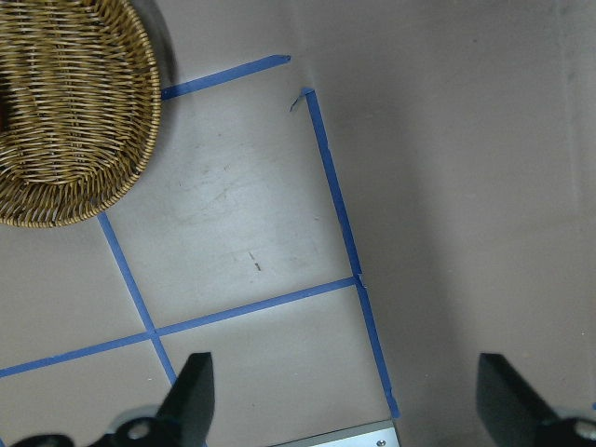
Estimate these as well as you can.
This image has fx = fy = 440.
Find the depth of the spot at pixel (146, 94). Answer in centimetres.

Around 38.7 centimetres.

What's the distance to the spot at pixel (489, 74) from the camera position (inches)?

Around 16.3 inches.

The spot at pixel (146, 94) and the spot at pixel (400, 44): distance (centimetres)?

Around 23.6 centimetres.

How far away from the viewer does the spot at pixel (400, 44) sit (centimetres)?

Around 40.3 centimetres.

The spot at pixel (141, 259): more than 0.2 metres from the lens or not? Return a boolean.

True

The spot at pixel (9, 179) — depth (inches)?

Around 16.8 inches.

